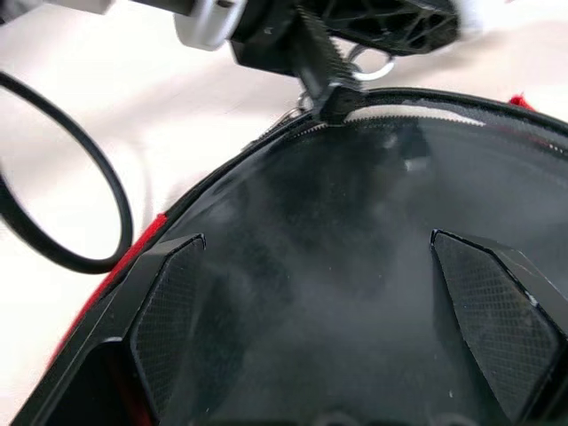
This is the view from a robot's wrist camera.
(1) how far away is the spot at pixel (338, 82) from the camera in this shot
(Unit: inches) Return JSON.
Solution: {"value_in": 4.5}
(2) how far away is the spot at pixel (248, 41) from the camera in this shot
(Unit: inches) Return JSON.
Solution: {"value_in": 5.1}
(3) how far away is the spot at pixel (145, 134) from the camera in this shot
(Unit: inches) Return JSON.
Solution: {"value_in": 8.1}
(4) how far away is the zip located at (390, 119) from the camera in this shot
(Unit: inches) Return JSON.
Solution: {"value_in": 5.3}
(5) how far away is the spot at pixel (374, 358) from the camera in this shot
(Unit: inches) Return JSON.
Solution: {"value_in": 3.6}
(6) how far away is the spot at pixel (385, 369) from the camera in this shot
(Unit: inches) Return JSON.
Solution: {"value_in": 3.5}
